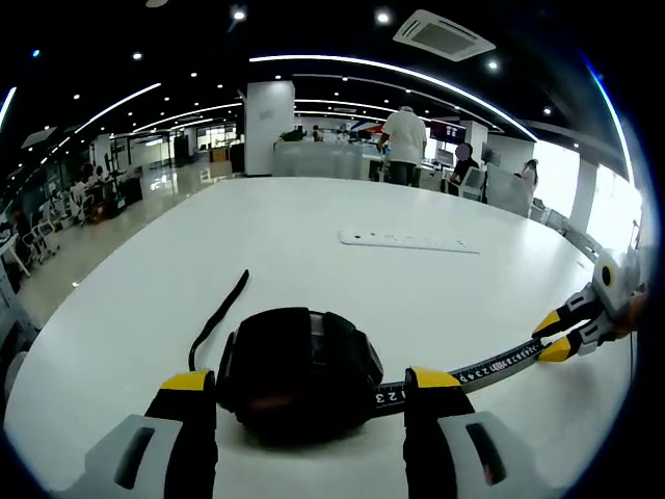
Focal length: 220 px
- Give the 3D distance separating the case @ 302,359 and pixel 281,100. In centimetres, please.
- Approx. 609 cm.
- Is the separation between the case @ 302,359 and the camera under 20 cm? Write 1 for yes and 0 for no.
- 1
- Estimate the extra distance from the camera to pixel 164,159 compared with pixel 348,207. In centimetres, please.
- Approx. 390 cm.
